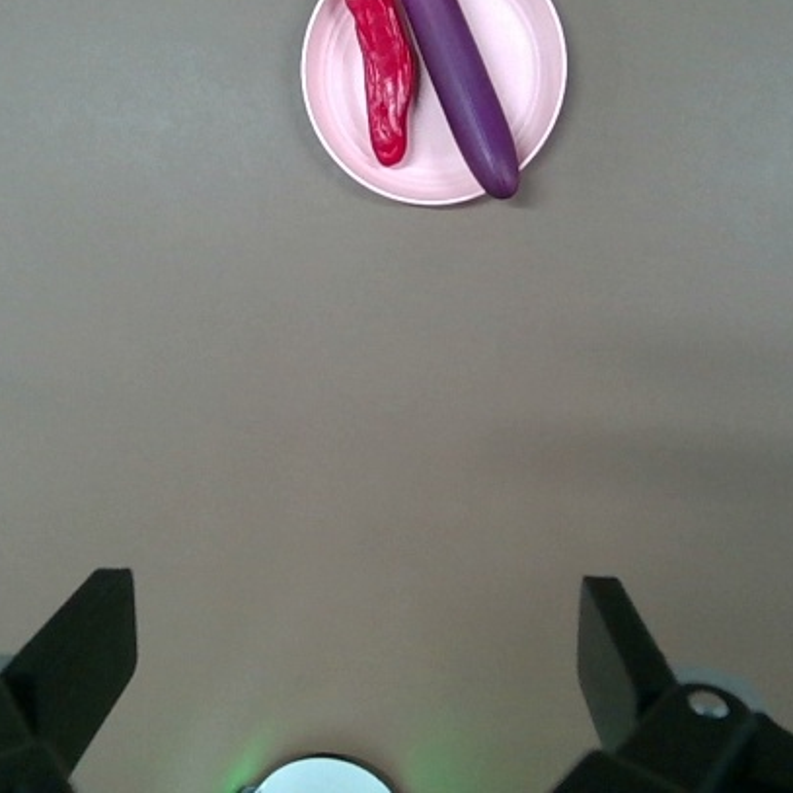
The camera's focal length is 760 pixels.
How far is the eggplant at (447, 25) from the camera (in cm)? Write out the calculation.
Physical size ~ 3.7 cm
Opposite edges: (416, 38), (465, 18)
Size in pixels = sqrt((465 - 416)**2 + (38 - 18)**2) = 53 px
Depth = focal length * physical size / size in pixels = 760 * 3.7 / 53 = 53.1 cm
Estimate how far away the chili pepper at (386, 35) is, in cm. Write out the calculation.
Physical size ~ 3.6 cm
Opposite edges: (358, 43), (405, 31)
Size in pixels = sqrt((405 - 358)**2 + (43 - 31)**2) = 49 px
Depth = focal length * physical size / size in pixels = 760 * 3.6 / 49 = 55.8 cm
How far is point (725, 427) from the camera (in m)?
0.616
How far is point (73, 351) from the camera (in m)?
0.644
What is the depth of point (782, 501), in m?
0.623
